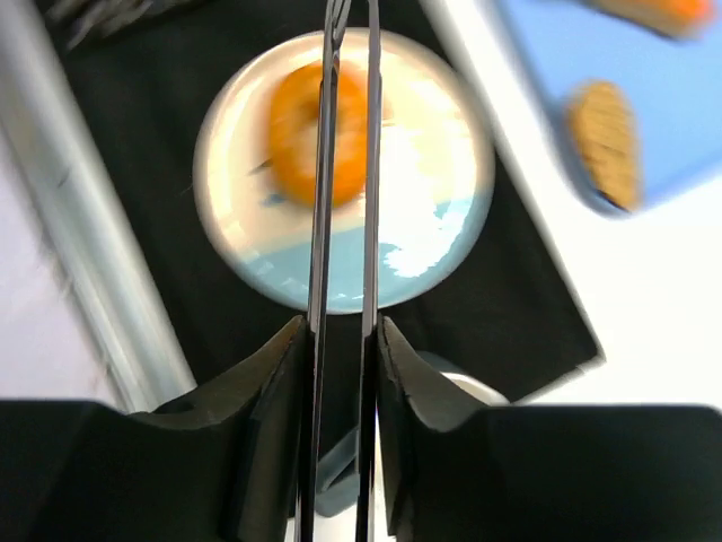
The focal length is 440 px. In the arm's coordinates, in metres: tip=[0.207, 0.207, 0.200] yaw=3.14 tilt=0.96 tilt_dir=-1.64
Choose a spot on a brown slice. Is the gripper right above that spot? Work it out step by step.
Brown slice: at (602, 129)
Going straight down, the gripper lands at: (330, 315)
Offset right in the picture ≈ 0.203 m
Offset up in the picture ≈ 0.141 m
Picture right, in the arm's axes = (cos(yaw), sin(yaw)) = (cos(3.14), sin(3.14)) = (-1.000, 0.002)
Picture up, in the arm's axes = (-sin(yaw), cos(yaw)) = (-0.002, -1.000)
Move = offset right × picture right + offset up × picture up = 0.203 × (-1.000, 0.002) + 0.141 × (-0.002, -1.000) = (-0.203, -0.141) m
New position = tip + move = (0.207, 0.207) + (-0.203, -0.141) = (0.004, 0.066) m
Length of the move = √((-0.203)² + (-0.141)²) = 0.247 m
Lined up (within 0.02 m)? 0.247 ≥ 0.02, so no
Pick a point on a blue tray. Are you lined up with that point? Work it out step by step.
Blue tray: at (570, 44)
Going straight down, the gripper lands at: (330, 315)
Offset right in the picture ≈ 0.194 m
Offset up in the picture ≈ 0.221 m
Picture right, in the arm's axes = (cos(yaw), sin(yaw)) = (cos(3.14), sin(3.14)) = (-1.000, 0.002)
Picture up, in the arm's axes = (-sin(yaw), cos(yaw)) = (-0.002, -1.000)
Move = offset right × picture right + offset up × picture up = 0.194 × (-1.000, 0.002) + 0.221 × (-0.002, -1.000) = (-0.194, -0.221) m
New position = tip + move = (0.207, 0.207) + (-0.194, -0.221) = (0.013, -0.014) m
Length of the move = √((-0.194)² + (-0.221)²) = 0.294 m
Lined up (within 0.02 m)? 0.294 ≥ 0.02, so no
